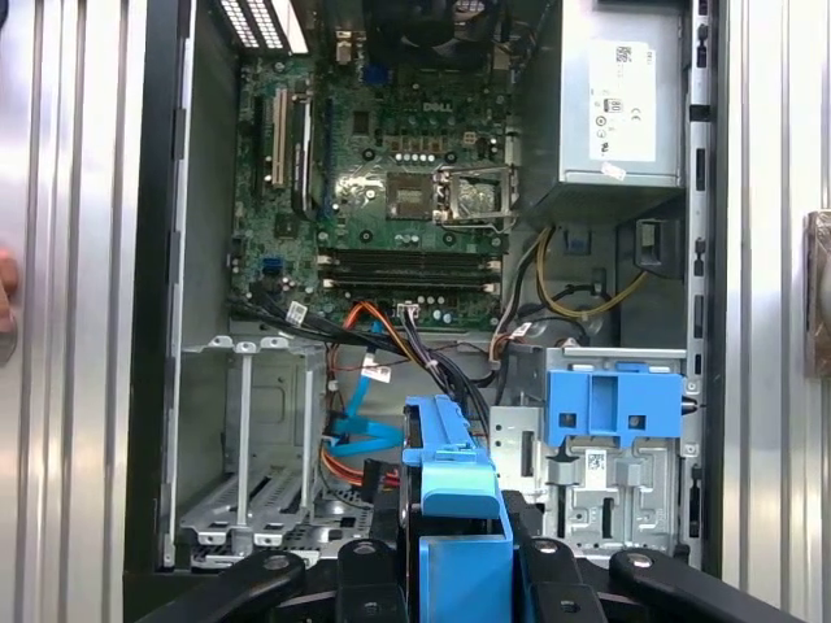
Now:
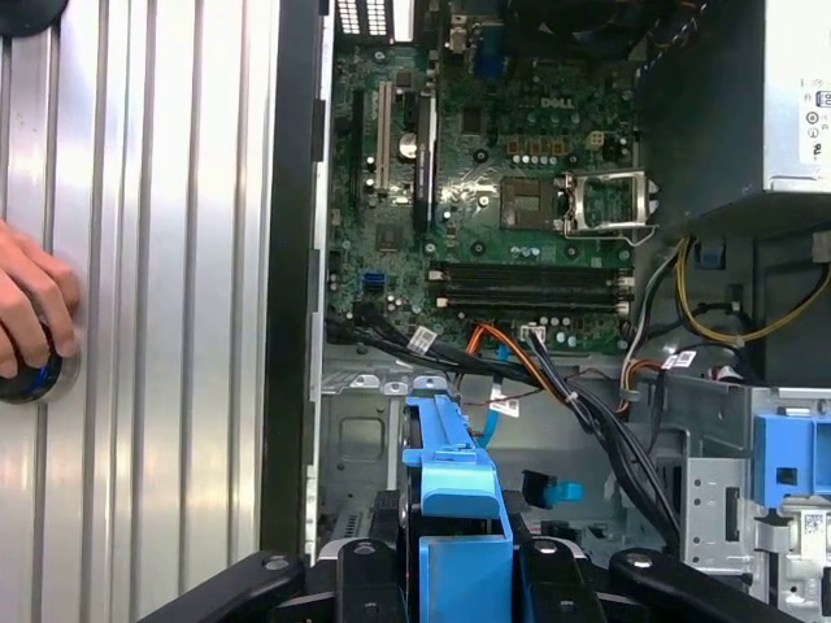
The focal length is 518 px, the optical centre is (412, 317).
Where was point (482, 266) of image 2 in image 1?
[368, 252]
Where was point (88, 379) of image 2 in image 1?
[25, 353]
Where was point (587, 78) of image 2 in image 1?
[464, 85]
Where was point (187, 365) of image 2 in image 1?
[112, 340]
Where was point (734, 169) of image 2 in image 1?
[549, 164]
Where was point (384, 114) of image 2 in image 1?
[280, 118]
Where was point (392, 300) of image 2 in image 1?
[287, 281]
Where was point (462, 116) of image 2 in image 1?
[353, 119]
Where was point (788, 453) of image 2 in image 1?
[569, 401]
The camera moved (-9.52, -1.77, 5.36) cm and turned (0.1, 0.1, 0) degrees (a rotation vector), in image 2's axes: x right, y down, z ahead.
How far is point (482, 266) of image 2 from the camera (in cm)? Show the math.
Same point in image 1: (368, 252)
Lens distortion: small
With the camera's turn undone = (368, 252) rotated by (-0.1, -0.1, 0) degrees = (367, 253)
Disparity in x = 367 - 482 = -115 px
Pixels from centre = 367 - 412 = -45 px
Depth = (focal length * move right - pixels from centre * move ahead) / disparity = (518 * (-9.52) - (-45) * 5.36) / (-115) = (-4931.36 - (-241.2)) / (-115) = -4690.16 / (-115) = 40.8 cm
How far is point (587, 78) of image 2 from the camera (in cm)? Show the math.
Same point in image 1: (464, 85)
Lens distortion: small
With the camera's turn undone = (464, 85) rotated by (-0.1, -0.1, 0) degrees = (463, 86)
Disparity in x = 463 - 587 = -124 px
Pixels from centre = 463 - 412 = 51 px
Depth = (focal length * move right - pixels from centre * move ahead) / disparity = (518 * (-9.52) - 51 * 5.36) / (-124) = (-4931.36 - 273.36) / (-124) = -5204.72 / (-124) = 42.0 cm
